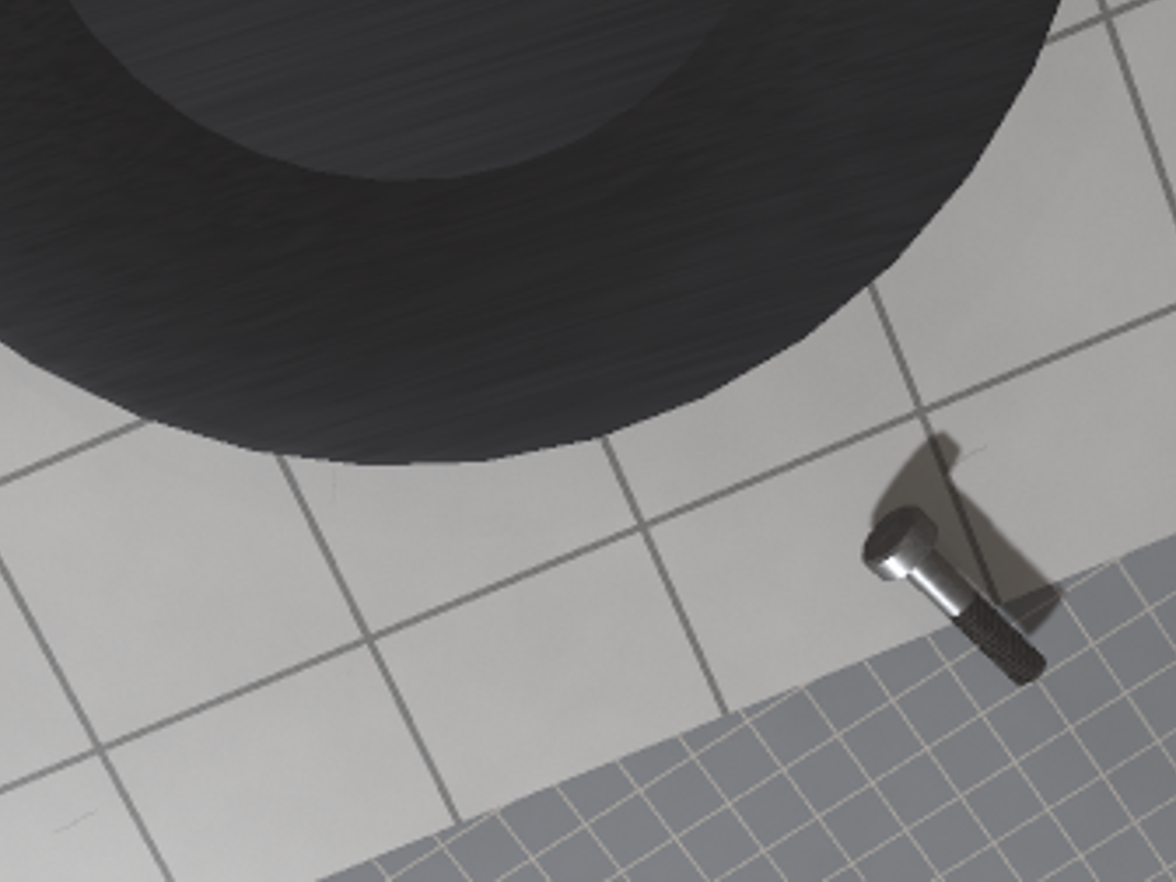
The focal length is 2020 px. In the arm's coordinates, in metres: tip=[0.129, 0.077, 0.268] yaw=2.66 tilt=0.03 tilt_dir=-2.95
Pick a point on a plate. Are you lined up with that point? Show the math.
Plate: pixel (393, 15)
Where the gripper would land: (475, 71)
Gap right in the picture ≈ -0.015 m
Gap up in the picture ≈ 0.010 m
Picture right, in the arm's axes = (cos(yaw), sin(yaw)) = (cos(2.66), sin(2.66)) = (-0.886, 0.463)
Picture up, in the arm's axes = (-sin(yaw), cos(yaw)) = (-0.463, -0.886)
Move = gap right · picture right + gap up · picture up = -0.015 · (-0.886, 0.463) + 0.010 · (-0.463, -0.886) = (0.009, -0.016) m
Target = tip + move = (0.129, 0.077) + (0.009, -0.016) = (0.138, 0.061) m
Distance to move = √(0.009² + (-0.016)²) = 0.018 m
Lined up (within 0.02 m)? 0.018 < 0.02, so yes
